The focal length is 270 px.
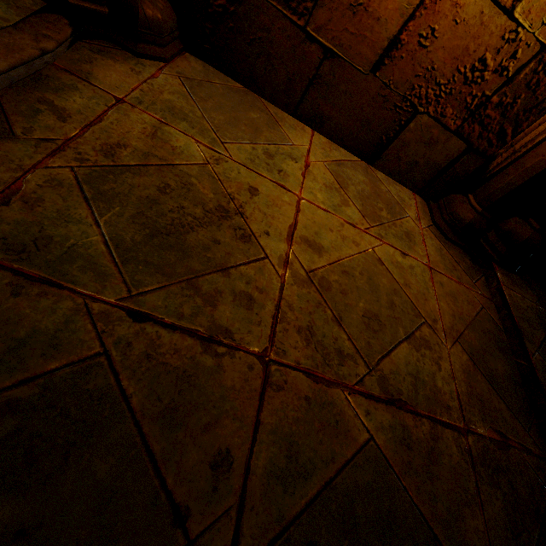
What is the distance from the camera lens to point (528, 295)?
2367mm

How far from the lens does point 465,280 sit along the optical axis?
221 centimetres

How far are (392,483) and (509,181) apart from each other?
232cm

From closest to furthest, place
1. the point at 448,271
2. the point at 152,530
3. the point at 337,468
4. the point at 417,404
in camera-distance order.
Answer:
the point at 152,530
the point at 337,468
the point at 417,404
the point at 448,271

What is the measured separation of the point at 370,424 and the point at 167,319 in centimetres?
96

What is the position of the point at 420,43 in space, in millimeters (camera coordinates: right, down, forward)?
(969, -1508, 1797)

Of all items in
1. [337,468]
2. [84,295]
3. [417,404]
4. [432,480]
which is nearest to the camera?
[84,295]

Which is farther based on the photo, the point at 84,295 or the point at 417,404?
the point at 417,404

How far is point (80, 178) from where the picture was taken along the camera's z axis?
1.15m

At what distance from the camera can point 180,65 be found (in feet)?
6.33

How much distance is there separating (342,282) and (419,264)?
84 centimetres

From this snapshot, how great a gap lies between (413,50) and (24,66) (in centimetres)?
223

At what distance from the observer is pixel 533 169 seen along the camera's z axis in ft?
6.62

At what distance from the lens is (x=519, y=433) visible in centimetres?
158

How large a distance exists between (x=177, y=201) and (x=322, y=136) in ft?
5.23

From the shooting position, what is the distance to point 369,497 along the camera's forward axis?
1028mm

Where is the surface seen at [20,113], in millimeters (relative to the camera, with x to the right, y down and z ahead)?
(-1091, -689, 1182)

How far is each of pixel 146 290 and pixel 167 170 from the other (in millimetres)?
688

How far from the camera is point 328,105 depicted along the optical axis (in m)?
2.18

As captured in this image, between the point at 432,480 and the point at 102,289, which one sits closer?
the point at 102,289

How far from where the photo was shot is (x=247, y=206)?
1518mm

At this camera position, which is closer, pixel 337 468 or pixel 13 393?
pixel 13 393

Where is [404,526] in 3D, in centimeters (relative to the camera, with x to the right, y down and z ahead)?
(50, 96, 103)
